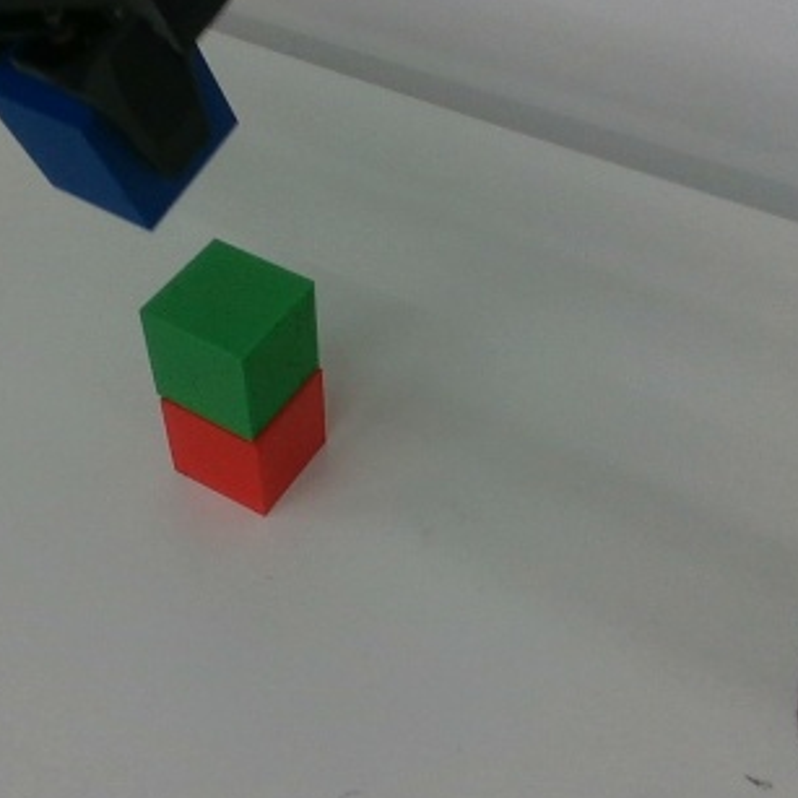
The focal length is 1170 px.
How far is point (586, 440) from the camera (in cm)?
53.4
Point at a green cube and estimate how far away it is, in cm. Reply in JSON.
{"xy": [230, 315], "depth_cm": 44.6}
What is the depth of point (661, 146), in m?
0.72
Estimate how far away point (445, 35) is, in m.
0.75
